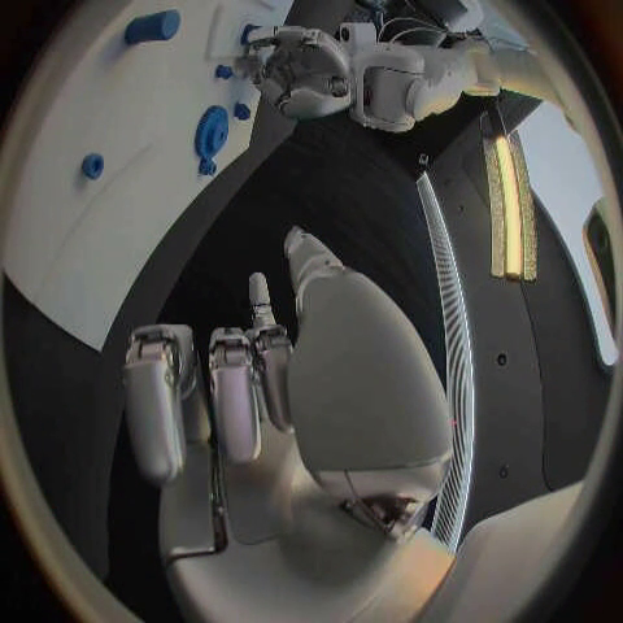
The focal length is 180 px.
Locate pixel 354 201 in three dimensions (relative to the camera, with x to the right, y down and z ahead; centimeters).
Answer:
(33.3, -60.6, 109.8)

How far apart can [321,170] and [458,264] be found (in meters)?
1.298

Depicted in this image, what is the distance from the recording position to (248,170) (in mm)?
394

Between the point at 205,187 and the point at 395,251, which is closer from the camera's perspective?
the point at 205,187

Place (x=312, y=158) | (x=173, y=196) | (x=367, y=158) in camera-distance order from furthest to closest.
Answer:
(x=367, y=158) > (x=312, y=158) > (x=173, y=196)

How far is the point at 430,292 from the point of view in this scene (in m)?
1.205

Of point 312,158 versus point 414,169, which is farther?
point 414,169

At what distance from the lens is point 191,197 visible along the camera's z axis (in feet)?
0.693

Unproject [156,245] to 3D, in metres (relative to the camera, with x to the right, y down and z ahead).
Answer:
(-0.199, -0.069, 0.175)

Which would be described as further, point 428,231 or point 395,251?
point 428,231

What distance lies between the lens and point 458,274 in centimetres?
113.5

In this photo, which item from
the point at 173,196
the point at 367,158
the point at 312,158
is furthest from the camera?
the point at 367,158

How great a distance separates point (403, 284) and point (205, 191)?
114.6cm

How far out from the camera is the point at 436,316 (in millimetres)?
1157

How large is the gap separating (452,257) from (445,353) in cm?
71.4

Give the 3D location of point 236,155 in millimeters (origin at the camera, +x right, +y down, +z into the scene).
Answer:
(-139, -248, 279)

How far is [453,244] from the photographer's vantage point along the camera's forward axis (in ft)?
4.084

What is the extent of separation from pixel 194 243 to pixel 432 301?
1.518 metres

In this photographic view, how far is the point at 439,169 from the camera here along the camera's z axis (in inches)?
63.23

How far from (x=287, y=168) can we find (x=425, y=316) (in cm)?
120.8

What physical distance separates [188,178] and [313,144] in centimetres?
132.8

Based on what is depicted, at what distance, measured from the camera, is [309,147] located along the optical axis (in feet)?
3.612

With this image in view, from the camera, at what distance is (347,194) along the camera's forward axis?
1.090 m
